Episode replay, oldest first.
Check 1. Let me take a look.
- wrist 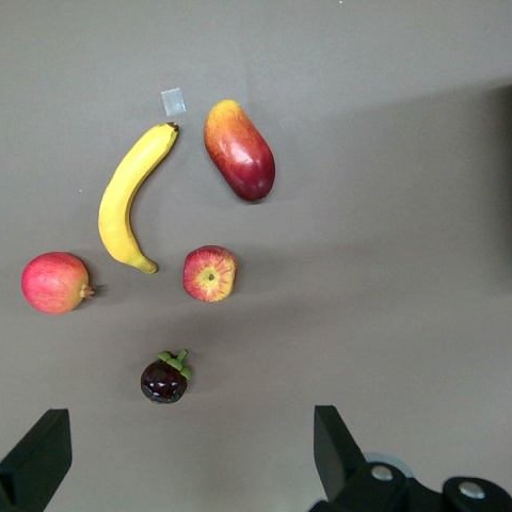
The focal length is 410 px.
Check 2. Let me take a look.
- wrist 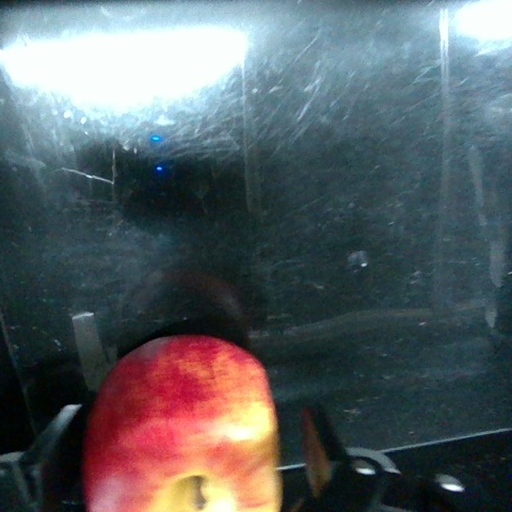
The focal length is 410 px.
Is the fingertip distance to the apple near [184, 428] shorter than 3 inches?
yes
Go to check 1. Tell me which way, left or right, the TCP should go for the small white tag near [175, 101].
left
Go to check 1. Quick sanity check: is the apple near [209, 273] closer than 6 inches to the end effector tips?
no
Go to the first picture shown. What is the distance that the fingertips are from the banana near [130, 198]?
15.2 inches
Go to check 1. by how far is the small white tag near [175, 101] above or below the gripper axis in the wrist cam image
up 8.9 inches
